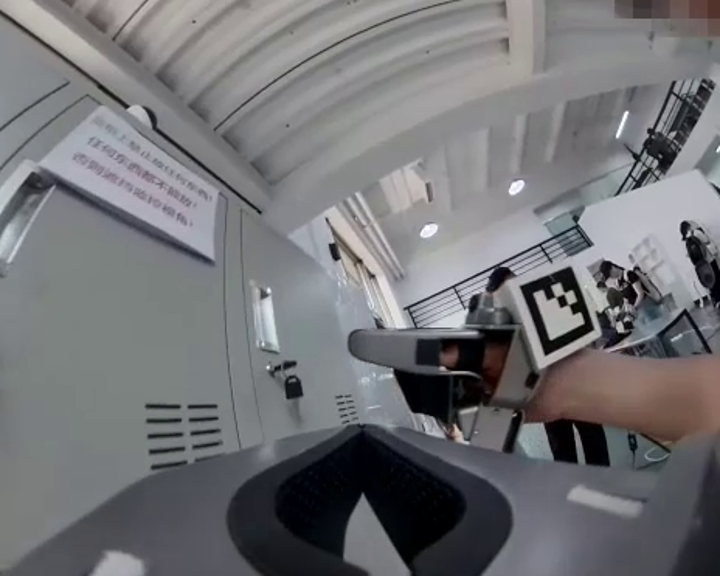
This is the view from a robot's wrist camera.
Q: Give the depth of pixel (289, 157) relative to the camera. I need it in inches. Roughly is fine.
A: 54 in
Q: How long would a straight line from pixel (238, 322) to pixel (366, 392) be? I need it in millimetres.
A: 324 mm
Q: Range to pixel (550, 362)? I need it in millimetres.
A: 122 mm
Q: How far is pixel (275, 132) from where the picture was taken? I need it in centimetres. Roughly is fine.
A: 121 cm
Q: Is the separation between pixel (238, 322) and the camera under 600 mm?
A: yep
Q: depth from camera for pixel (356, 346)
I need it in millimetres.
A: 180 mm
